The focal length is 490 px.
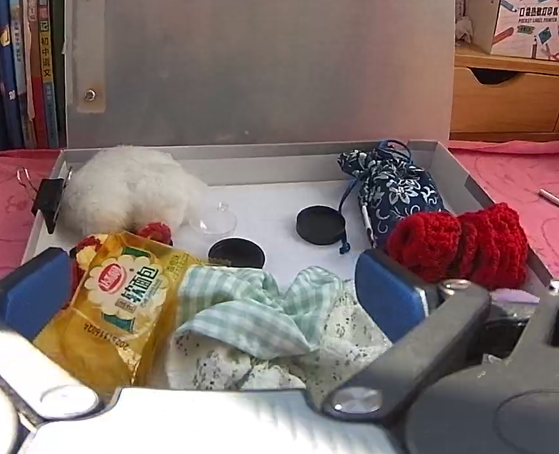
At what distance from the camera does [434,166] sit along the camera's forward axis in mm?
391

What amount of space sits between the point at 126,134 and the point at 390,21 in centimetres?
22.9

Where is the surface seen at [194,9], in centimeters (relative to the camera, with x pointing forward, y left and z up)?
(33.1, 6.1, 16.0)

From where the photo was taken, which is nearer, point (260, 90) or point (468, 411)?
point (468, 411)

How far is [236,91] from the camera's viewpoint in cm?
36.5

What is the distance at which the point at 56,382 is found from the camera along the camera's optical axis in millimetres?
64

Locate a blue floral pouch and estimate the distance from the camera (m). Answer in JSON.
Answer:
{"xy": [391, 188], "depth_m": 0.328}

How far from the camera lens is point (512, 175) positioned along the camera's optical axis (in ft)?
1.411

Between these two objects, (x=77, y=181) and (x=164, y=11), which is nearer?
(x=77, y=181)

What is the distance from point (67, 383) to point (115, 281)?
0.151m

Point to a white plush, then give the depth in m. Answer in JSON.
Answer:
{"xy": [130, 188], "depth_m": 0.288}

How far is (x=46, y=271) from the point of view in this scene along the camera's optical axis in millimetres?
119

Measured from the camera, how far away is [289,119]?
1.263 feet

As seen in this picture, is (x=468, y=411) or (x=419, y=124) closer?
(x=468, y=411)

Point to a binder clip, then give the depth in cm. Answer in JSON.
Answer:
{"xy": [49, 195], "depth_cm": 27.5}

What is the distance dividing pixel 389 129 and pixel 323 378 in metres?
0.251

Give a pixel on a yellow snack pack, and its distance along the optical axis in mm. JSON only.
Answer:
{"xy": [118, 306], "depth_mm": 198}

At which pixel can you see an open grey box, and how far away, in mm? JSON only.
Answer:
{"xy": [469, 181], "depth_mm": 349}

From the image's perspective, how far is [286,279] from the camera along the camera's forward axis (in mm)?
293

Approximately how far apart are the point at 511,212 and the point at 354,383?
0.261 meters

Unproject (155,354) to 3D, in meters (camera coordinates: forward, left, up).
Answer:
(0.198, 0.051, -0.055)

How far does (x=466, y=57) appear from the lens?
1.391 ft
